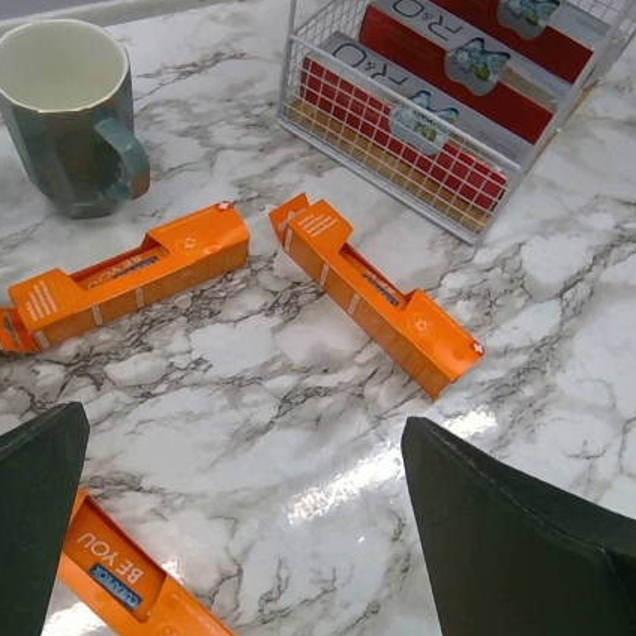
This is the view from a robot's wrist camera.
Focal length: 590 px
Would a person carrying the grey-green mug over to the orange box at (x=410, y=326) have to move it toward the right or the left side of the photo?
[A] right
[B] left
=> [A] right
Is the grey-green mug narrow enough to fit in a gripper that opens to 200mm?
[A] Yes
[B] No
=> [A] Yes
Direction in the image for moving the grey-green mug to the orange box at (x=410, y=326)? Select up or down.
[A] up
[B] down
=> [B] down
